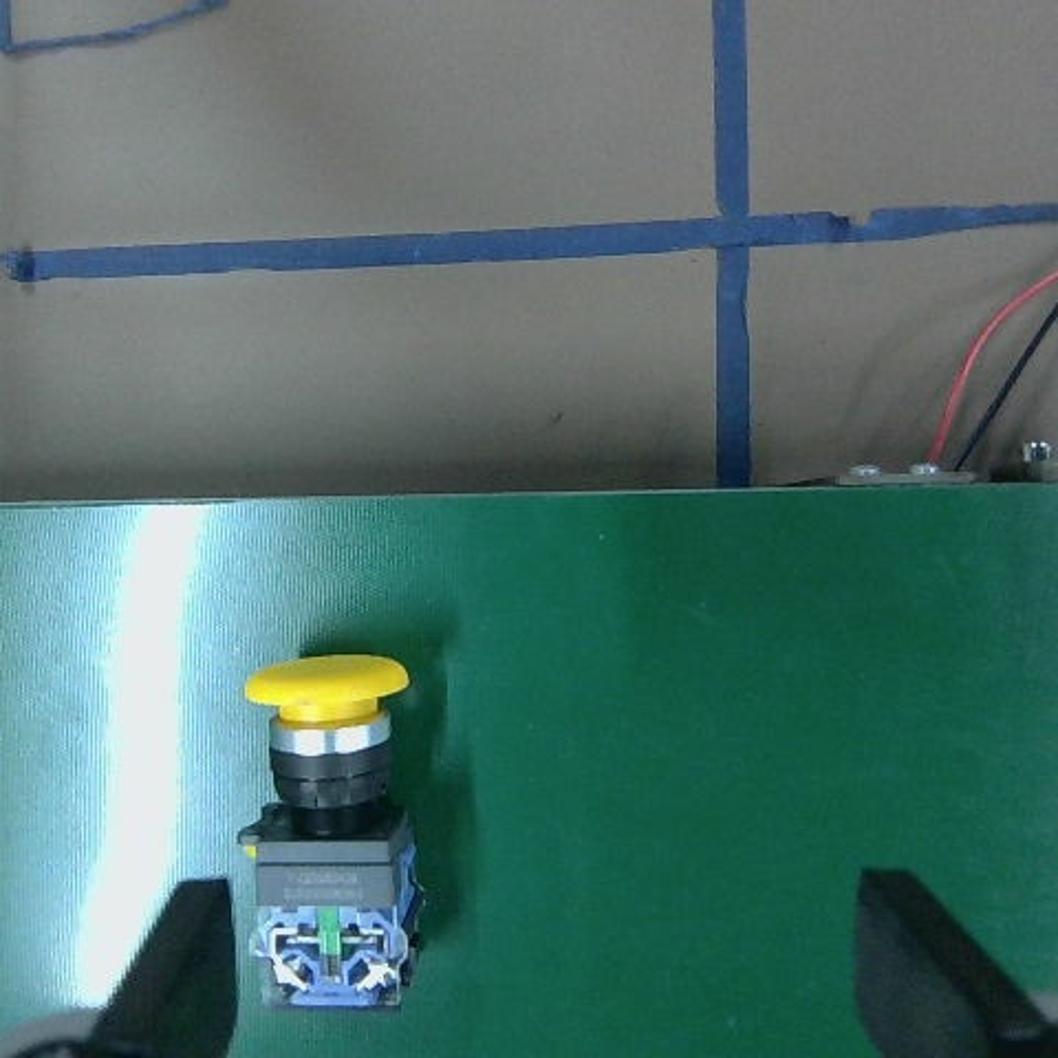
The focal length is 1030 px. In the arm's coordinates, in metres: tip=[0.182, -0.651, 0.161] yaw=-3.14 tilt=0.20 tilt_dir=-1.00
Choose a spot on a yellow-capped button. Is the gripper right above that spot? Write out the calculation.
Yellow-capped button: at (338, 688)
Going straight down, the gripper lands at: (556, 783)
Offset right in the picture: about -0.049 m
Offset up in the picture: about 0.027 m
Picture right, in the arm's axes = (cos(yaw), sin(yaw)) = (cos(-3.14), sin(-3.14)) = (-1.000, -0.002)
Picture up, in the arm's axes = (-sin(yaw), cos(yaw)) = (0.002, -1.000)
Move = offset right * picture right + offset up * picture up = -0.049 * (-1.000, -0.002) + 0.027 * (0.002, -1.000) = (0.049, -0.027) m
Goal = tip + move = (0.182, -0.651) + (0.049, -0.027) = (0.231, -0.678) m
Length of the move = sqrt(0.049^2 + (-0.027)^2) = 0.056 m
Lined up (within 0.02 m)? 0.056 >= 0.02, so no
